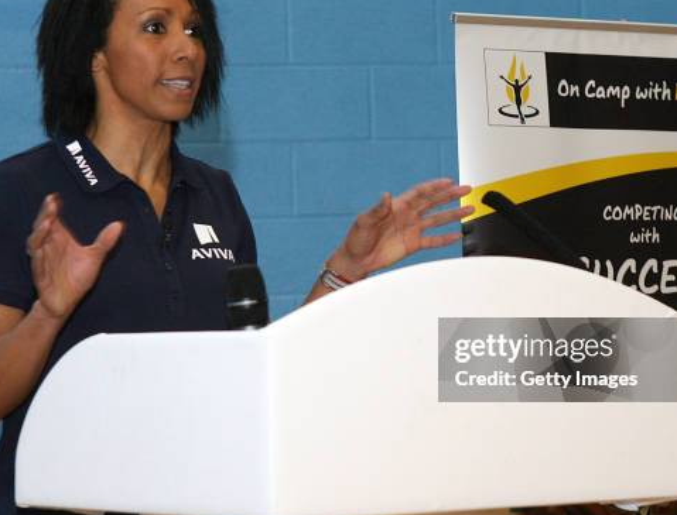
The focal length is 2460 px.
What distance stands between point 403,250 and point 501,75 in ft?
9.52

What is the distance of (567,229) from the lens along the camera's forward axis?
6253mm

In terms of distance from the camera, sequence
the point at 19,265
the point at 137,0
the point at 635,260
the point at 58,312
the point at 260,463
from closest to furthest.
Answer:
the point at 260,463, the point at 58,312, the point at 19,265, the point at 137,0, the point at 635,260

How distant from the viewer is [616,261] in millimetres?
6271

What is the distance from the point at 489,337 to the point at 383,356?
0.17 meters

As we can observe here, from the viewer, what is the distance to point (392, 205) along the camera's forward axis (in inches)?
130

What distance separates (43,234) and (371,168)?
167 inches

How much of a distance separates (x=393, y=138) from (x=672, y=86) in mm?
784

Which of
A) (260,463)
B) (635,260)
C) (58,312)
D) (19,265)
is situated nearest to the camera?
(260,463)

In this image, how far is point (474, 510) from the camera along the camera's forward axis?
1.97 meters

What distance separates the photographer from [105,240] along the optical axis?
2.48m

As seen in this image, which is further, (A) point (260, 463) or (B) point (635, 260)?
(B) point (635, 260)

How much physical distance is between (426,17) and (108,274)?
3.74 meters

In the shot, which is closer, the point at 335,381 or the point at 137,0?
the point at 335,381

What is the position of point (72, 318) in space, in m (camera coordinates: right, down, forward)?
(-0.33, 0.08, 3.09)

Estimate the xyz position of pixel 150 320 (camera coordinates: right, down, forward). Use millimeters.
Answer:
(-239, 81, 3127)

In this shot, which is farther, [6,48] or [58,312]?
[6,48]

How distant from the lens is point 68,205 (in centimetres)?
327

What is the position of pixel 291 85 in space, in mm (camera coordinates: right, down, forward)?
(-126, -467, 6664)

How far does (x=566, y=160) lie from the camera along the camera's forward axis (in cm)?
627

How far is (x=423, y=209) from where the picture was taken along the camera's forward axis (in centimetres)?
335

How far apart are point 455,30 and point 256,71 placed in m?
0.75

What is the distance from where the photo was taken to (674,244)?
6.38 m
